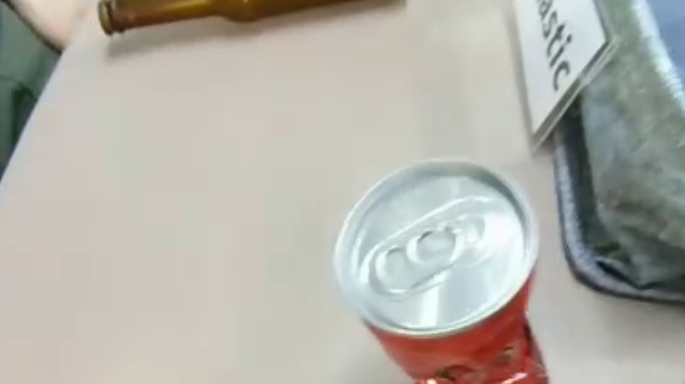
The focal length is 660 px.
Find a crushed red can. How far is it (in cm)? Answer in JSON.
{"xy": [438, 246], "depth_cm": 16.4}
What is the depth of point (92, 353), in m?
0.285
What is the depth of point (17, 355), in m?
0.286
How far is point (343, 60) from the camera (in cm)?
36.9
